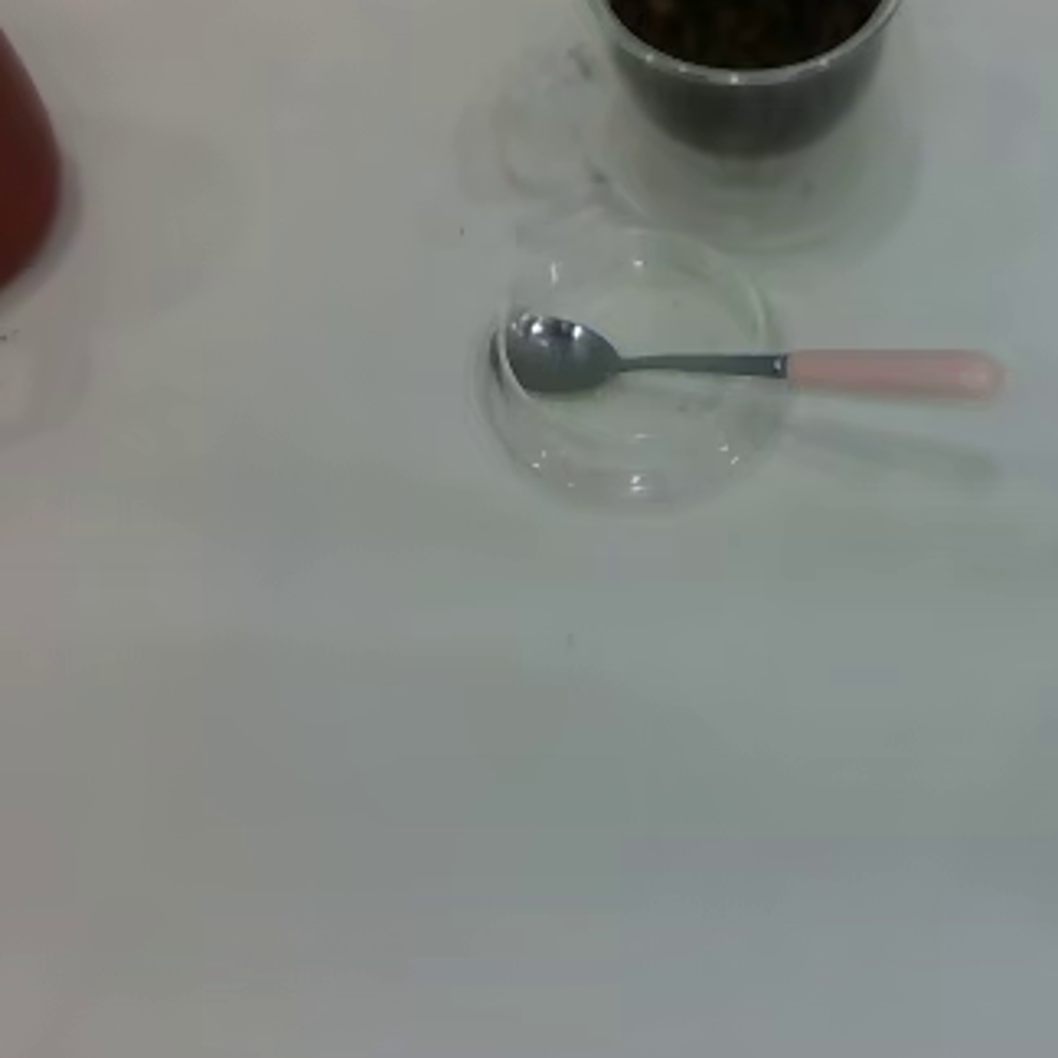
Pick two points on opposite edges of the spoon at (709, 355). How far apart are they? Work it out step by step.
Real size ~ 13.8 cm
Edges: (501, 353), (987, 358)
Apparent size = sqrt((987 - 501)**2 + (358 - 353)**2) = 486 px
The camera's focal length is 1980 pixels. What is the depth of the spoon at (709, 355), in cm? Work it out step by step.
Depth = focal length * real size / apparent size = 1980 * 13.8 / 486 = 56.2 cm
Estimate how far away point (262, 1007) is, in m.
0.48
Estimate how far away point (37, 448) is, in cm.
55.1
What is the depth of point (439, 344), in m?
0.57
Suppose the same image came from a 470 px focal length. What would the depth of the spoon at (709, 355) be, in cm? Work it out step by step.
Depth = focal length * real size / apparent size = 470 * 13.8 / 486 = 13.3 cm
